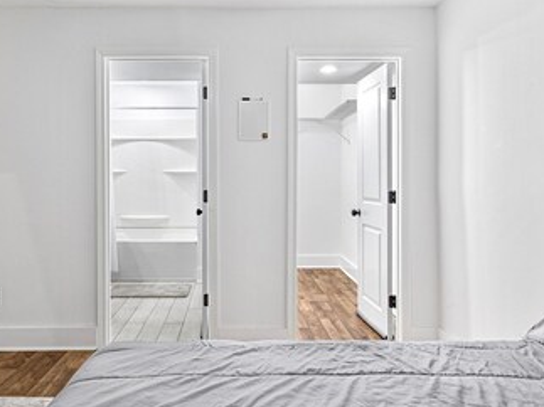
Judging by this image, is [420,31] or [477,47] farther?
[420,31]

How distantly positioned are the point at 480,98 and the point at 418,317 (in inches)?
66.9

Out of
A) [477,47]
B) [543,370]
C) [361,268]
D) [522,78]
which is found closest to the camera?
[543,370]

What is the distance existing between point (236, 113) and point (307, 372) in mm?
2625

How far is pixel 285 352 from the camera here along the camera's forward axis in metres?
1.87

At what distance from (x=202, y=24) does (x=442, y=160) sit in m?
2.02

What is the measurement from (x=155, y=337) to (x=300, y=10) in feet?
9.22

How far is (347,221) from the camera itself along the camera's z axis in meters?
7.48

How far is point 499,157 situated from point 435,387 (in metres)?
1.94

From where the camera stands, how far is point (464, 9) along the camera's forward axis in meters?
3.59

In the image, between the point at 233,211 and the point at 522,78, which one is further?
the point at 233,211

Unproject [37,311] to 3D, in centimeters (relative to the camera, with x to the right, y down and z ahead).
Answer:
(-177, 81, 398)

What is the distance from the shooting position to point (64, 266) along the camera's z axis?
397 cm

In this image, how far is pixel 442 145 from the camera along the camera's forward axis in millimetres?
4009

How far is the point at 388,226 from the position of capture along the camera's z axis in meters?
4.33

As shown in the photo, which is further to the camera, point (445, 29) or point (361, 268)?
point (361, 268)

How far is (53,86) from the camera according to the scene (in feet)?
12.8

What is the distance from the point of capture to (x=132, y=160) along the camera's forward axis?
673 cm

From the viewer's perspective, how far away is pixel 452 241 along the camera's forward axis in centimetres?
389

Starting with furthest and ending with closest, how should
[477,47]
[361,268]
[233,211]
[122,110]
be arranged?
[122,110] → [361,268] → [233,211] → [477,47]

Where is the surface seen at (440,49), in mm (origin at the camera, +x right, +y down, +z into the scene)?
(1218, -1133, 4014)

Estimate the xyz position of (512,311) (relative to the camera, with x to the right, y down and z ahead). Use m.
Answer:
(1.29, 0.58, 3.07)

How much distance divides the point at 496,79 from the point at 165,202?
4522mm
